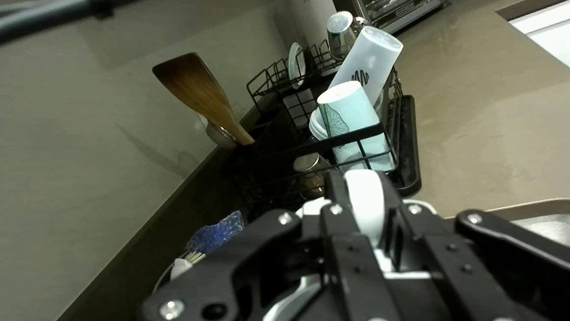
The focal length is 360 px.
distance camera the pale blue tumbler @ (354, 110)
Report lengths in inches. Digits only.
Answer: 19.3
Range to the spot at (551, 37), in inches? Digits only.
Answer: 42.8
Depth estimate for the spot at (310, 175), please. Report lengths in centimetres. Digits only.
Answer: 55.2
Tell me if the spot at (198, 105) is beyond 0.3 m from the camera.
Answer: Yes.
